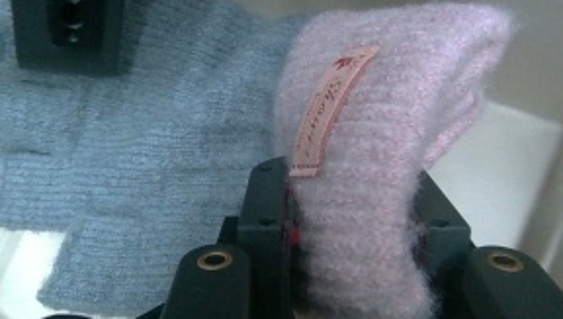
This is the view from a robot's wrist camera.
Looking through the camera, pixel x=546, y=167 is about 15 cm away.
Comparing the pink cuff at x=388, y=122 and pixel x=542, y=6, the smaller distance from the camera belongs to the pink cuff at x=388, y=122.
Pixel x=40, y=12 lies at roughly 8 cm from the camera.
